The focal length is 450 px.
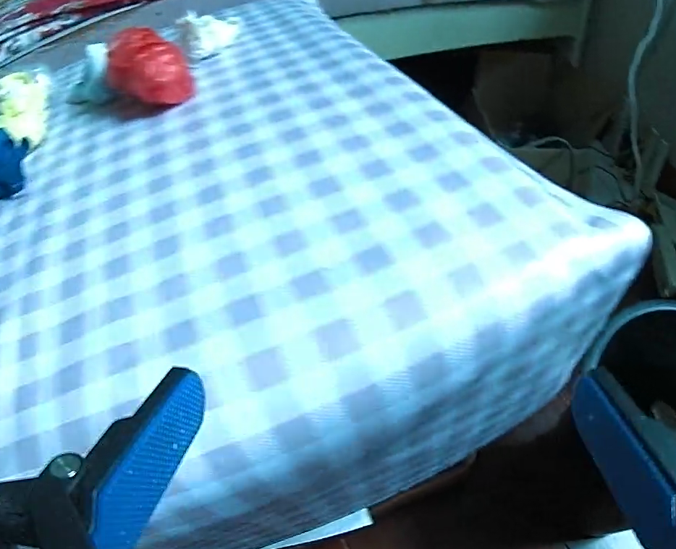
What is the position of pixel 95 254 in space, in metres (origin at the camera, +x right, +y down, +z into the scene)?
(-0.132, -0.009, 0.215)

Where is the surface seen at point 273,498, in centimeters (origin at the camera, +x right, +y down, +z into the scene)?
(-3.2, 10.3, 18.6)

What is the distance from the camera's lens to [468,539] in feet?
1.514

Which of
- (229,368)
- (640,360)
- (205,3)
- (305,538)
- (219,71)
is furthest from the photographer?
(205,3)

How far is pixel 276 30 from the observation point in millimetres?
402

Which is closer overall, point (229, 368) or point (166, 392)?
point (166, 392)

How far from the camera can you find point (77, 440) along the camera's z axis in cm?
14.7

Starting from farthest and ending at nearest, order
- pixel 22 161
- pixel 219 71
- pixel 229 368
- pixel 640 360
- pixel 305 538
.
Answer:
pixel 640 360
pixel 305 538
pixel 219 71
pixel 22 161
pixel 229 368

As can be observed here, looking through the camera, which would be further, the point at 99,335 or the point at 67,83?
the point at 67,83

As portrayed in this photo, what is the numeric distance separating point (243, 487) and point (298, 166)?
0.166 m

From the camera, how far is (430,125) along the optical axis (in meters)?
0.250

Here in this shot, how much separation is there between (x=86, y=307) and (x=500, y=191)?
212 millimetres

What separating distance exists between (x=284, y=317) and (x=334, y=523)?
33.0 cm

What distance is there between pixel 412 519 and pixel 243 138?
47.5 centimetres

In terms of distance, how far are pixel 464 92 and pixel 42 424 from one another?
1059mm

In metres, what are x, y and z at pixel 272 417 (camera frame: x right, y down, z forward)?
(-0.025, 0.053, 0.157)

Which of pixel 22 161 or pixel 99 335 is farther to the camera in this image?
pixel 22 161

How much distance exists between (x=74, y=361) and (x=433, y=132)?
0.227 m

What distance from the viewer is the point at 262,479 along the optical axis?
16.7 cm

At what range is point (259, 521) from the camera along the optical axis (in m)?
0.224

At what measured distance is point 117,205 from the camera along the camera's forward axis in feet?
0.787

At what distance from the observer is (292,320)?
0.174 m

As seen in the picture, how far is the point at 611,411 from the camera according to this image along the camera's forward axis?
0.268ft
